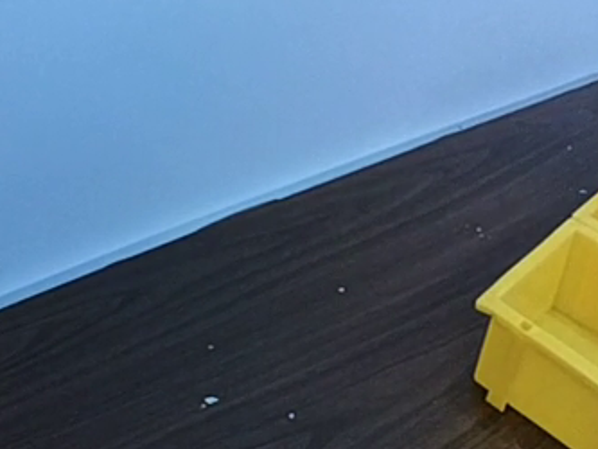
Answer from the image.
Depth reading at point 363,130? [inches] 24.7 inches
From where this photo was taken, how far away is point 61,17? [inches] 16.1 inches
Distance from camera: which is greater, point 105,166 or point 117,374? point 105,166
What's the camera depth reading for point 349,225? [inches] 21.0 inches
Tell me how far into the scene point 22,6 sits, measured from the camera. [inches] 15.3 inches
Give the depth of point 176,295 relative to the camera. [inches] 18.5 inches
